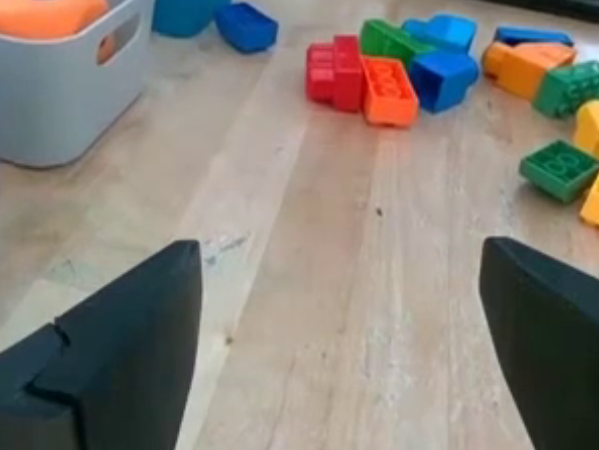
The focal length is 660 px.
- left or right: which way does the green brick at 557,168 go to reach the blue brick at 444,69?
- left
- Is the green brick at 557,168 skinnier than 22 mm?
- nope
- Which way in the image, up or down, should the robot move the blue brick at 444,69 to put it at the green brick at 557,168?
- down
